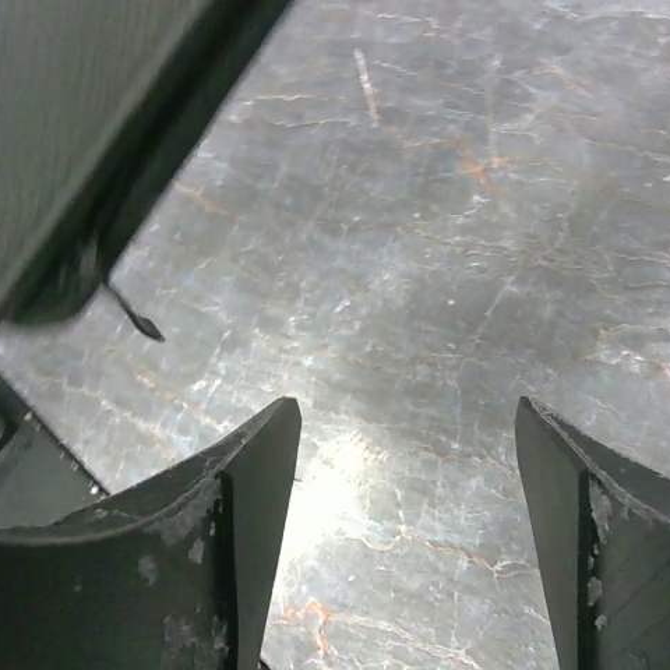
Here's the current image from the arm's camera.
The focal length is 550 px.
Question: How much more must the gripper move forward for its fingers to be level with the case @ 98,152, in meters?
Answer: 0.010

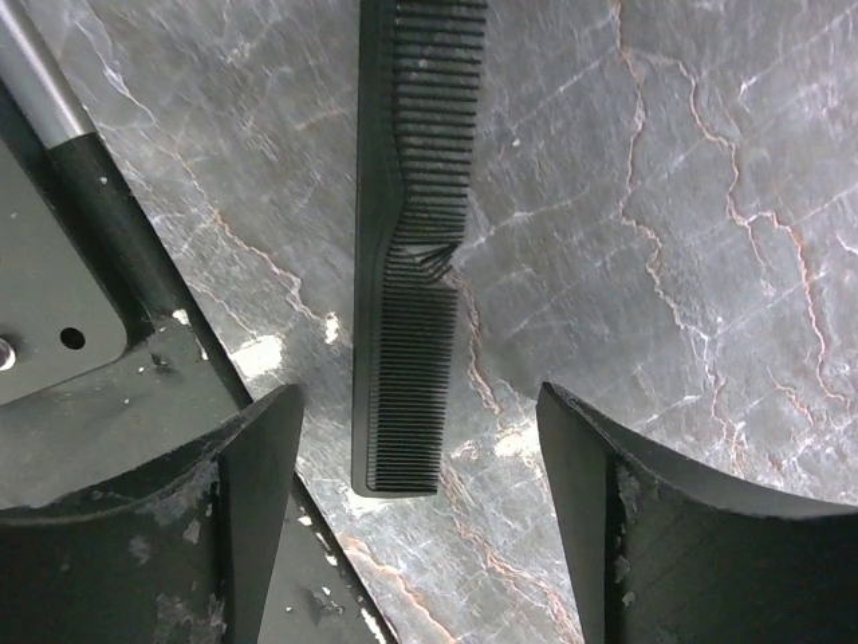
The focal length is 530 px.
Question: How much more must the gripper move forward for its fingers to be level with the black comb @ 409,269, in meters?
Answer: 0.020

